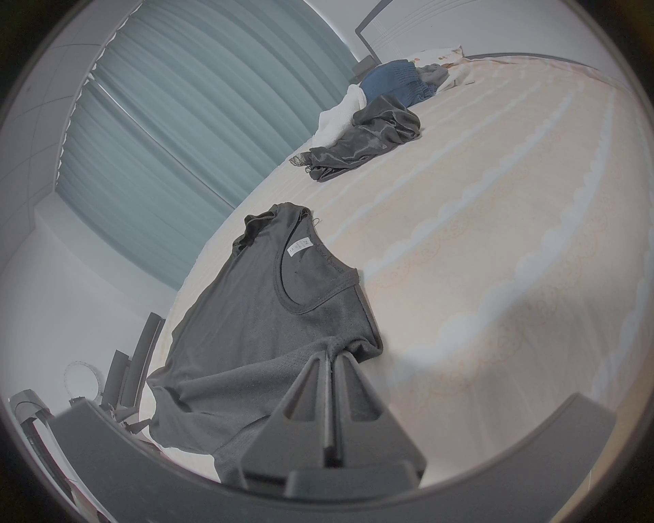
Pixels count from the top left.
the camera and the spot at column 481, row 243 more than 6 centimetres apart? -> Yep
the camera and the spot at column 375, row 189 more than 10 centimetres apart? -> Yep
the camera and the spot at column 250, row 146 more than 190 centimetres apart? -> Nope
the camera and the spot at column 198, row 207 more than 300 centimetres apart? -> Nope
the camera and the spot at column 185, row 219 more than 100 centimetres apart? -> Yep
the camera and the spot at column 209, row 374 more than 8.2 centimetres apart? -> Yep
